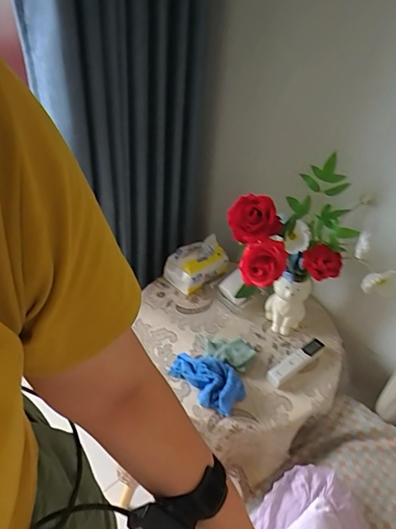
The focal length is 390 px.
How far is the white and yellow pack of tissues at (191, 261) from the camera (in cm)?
96.6
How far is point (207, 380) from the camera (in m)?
0.728
